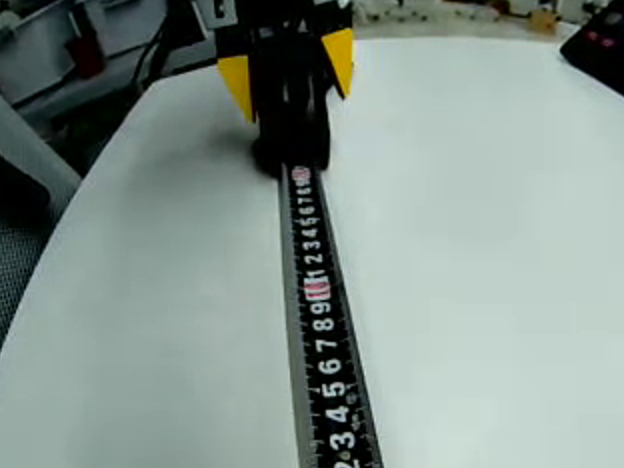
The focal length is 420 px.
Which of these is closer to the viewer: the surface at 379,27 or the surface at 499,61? The surface at 499,61
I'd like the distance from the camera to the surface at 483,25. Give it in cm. 327.0 centimeters
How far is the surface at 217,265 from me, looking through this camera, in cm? 22.3 centimeters
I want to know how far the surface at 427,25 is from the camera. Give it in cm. 326.5 centimeters
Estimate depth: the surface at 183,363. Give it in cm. 17.5 centimeters
